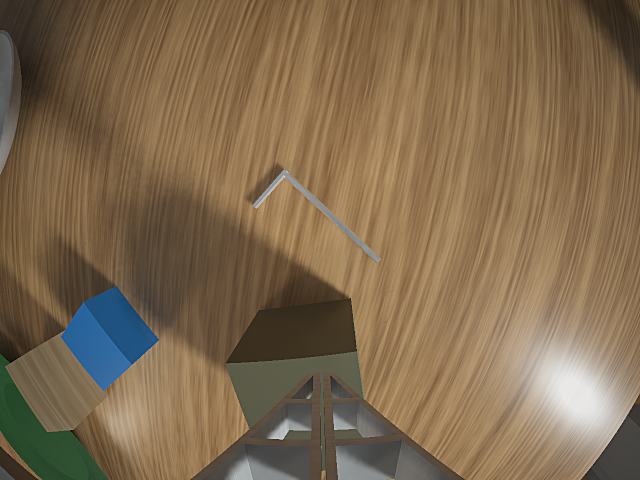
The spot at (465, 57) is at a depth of 132 mm.
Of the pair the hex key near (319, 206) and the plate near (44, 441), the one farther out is the plate.
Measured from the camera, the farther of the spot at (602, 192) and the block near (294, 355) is the spot at (602, 192).
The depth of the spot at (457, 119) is 139 mm.
